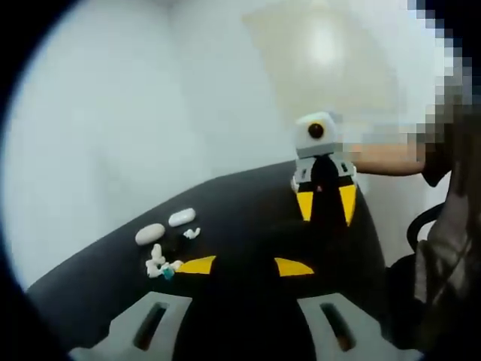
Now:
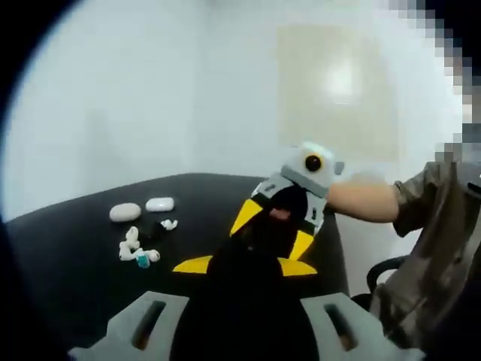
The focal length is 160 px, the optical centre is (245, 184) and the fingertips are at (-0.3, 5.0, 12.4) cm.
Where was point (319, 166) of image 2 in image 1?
[322, 131]
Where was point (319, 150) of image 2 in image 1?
[317, 116]
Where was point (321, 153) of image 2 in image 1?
[319, 118]
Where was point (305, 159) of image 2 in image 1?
[308, 130]
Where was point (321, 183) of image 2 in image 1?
[329, 141]
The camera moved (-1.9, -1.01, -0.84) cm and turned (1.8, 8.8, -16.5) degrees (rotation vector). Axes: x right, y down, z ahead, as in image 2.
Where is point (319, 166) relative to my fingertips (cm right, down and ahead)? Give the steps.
In image 1: (322, 131)
Lens distortion: too large to triangulate
Depth by eye ≈ 20.0 cm
Right of the camera ≈ 10.0 cm
Down from the camera ≈ -2.5 cm
From the fingertips = (right, down, depth) - fingertips = (10.0, -2.5, 20.0) - (-0.3, 5.0, 12.4) = (10.3, -7.5, 7.6) cm
Between the fingers? no
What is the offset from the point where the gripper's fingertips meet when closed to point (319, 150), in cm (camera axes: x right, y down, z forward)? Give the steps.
In image 1: (317, 116)
Lens distortion: too large to triangulate
Depth by eye ≈ 19.7 cm
Right of the camera ≈ 10.0 cm
Down from the camera ≈ -4.6 cm
From the fingertips = (right, down, depth) - fingertips = (10.0, -4.6, 19.7) - (-0.3, 5.0, 12.4) = (10.3, -9.6, 7.3) cm
Between the fingers? no
